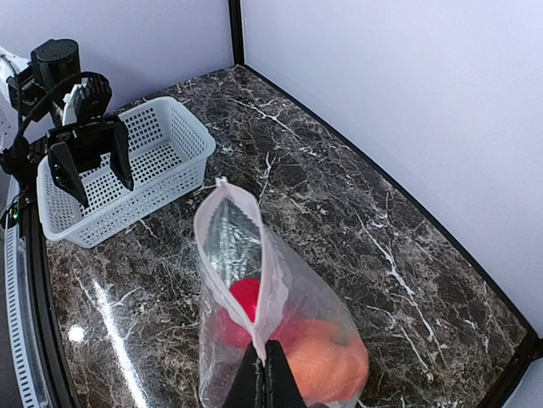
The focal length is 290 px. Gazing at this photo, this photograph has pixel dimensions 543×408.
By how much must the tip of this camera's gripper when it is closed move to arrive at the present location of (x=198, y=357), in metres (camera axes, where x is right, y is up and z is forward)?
(-0.096, -0.171, 0.285)

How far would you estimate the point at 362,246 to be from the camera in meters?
0.488

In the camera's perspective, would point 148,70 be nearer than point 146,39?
No

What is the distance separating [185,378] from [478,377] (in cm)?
46.4

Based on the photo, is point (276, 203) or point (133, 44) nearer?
point (276, 203)

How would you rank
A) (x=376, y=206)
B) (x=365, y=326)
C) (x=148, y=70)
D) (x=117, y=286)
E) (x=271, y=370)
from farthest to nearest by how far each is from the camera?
(x=148, y=70), (x=376, y=206), (x=117, y=286), (x=365, y=326), (x=271, y=370)

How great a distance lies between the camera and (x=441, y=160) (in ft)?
1.533

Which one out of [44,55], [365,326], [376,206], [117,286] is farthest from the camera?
[376,206]

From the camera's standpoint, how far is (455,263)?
1.487 ft

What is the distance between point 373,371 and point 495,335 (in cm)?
24.7

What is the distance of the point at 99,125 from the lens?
1.007 ft

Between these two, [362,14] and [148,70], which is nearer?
[362,14]

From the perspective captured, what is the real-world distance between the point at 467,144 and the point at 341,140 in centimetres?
30.8

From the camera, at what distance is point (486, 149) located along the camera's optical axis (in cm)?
37.2

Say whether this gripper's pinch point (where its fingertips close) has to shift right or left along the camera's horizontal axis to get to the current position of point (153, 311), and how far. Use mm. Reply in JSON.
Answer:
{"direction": "left", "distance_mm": 177}

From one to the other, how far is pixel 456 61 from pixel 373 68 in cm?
18.8

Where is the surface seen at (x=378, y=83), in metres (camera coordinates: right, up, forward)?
(0.233, 0.244, 0.522)

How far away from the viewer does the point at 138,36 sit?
28.70 inches

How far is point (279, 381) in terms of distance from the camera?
0.067m

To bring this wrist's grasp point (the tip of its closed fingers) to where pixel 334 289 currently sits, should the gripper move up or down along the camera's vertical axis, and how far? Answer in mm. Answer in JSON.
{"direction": "down", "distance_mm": 83}

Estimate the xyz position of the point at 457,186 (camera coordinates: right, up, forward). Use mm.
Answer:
(360, 34, 456)

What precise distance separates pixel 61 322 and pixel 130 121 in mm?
445

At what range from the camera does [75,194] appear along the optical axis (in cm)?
29.5

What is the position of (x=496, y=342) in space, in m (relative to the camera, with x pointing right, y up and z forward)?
(0.406, -0.238, 0.352)

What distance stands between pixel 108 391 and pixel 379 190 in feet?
2.004

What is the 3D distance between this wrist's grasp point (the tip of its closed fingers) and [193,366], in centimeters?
34.7

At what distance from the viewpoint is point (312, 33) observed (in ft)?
2.003
